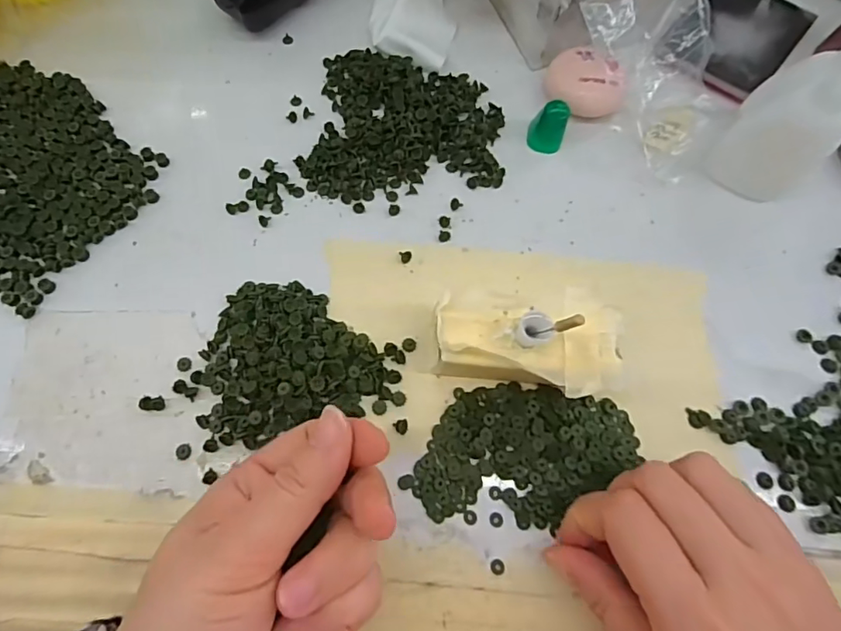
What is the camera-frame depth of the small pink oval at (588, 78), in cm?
31.2
